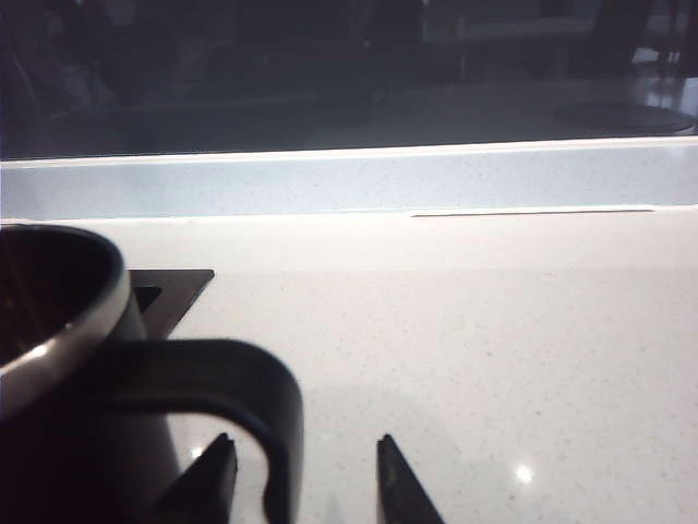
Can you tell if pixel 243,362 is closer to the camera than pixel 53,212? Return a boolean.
true
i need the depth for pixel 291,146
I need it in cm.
43.5 centimetres
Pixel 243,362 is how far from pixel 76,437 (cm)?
3.2 centimetres
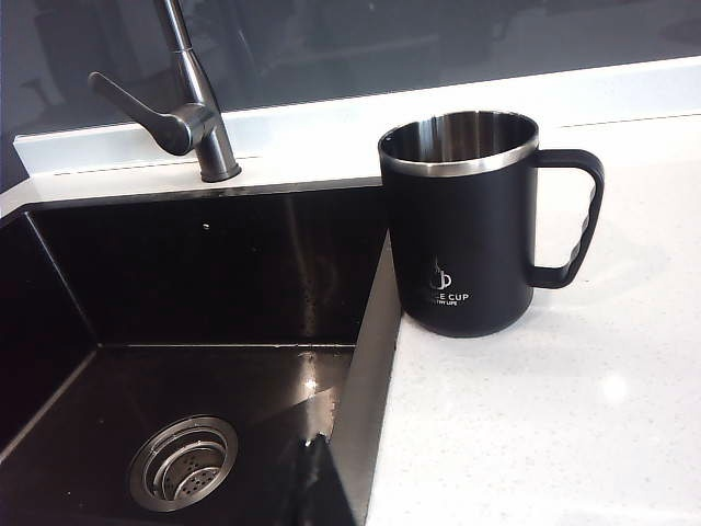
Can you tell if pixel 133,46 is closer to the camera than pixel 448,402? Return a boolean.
false
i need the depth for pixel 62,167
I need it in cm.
68.8 centimetres
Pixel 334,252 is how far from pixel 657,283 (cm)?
29.3 centimetres
